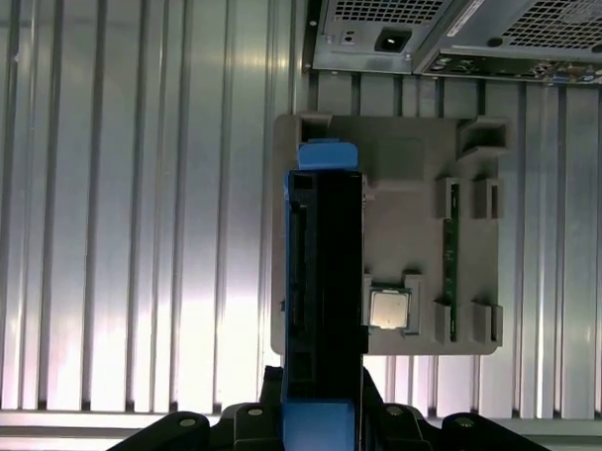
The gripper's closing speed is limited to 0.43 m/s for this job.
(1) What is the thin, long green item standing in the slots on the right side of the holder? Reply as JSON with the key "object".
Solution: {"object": "memory module"}
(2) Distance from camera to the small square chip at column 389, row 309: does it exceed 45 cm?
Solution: nope
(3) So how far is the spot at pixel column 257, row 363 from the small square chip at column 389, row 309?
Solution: Estimated: 13.0 cm.
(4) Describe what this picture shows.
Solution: A gripper is at a long black and blue part above a grey holder with computer components, on ridged metal with computer hardware at the top edge.
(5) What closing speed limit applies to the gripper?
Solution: 0.43 m/s
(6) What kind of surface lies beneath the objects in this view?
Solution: A ridged, silvery metal surface
